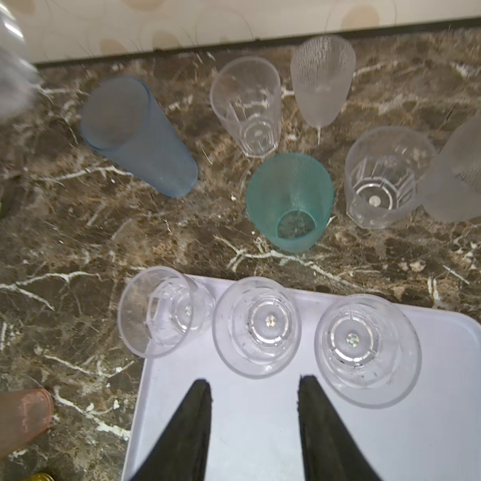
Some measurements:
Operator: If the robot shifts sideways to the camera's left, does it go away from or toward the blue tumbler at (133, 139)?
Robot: toward
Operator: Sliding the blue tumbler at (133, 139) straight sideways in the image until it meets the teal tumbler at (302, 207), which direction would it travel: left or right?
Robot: right
